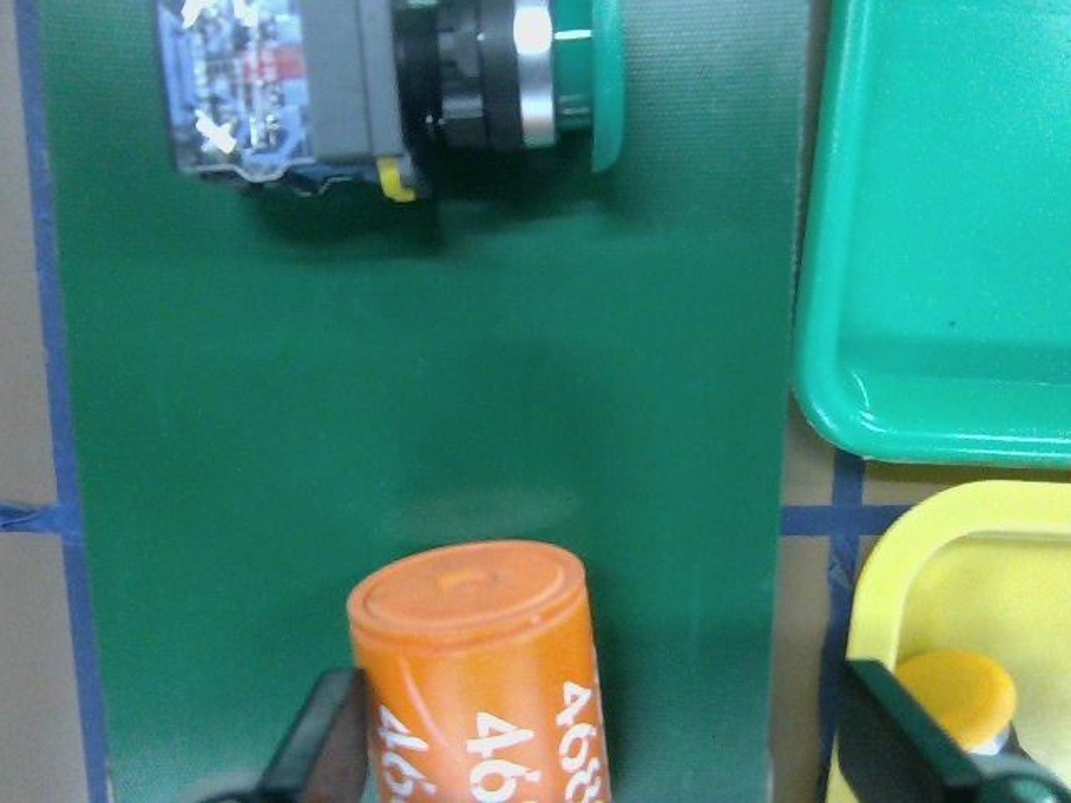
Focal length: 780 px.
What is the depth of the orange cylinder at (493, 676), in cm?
14.4
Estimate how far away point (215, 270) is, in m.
0.156
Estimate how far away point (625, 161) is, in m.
0.155
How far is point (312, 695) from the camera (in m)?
0.134
